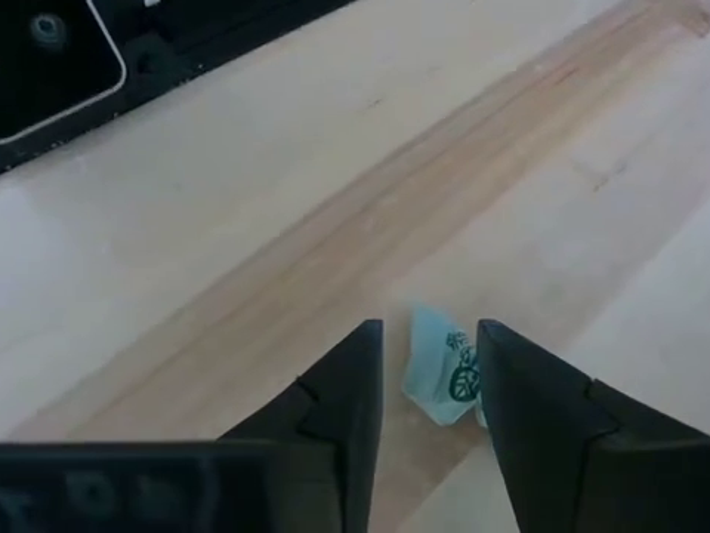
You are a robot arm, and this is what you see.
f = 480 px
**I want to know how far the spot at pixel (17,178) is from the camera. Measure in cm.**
Estimated at 14.3 centimeters.

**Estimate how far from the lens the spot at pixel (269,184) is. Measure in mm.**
145 millimeters from the camera.

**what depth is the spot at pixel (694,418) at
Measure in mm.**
Depth: 116 millimeters.

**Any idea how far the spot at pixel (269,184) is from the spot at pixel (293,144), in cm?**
Roughly 1.6 centimeters.

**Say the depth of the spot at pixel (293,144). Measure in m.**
It's 0.152 meters away.

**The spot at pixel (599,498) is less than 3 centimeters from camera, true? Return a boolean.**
False

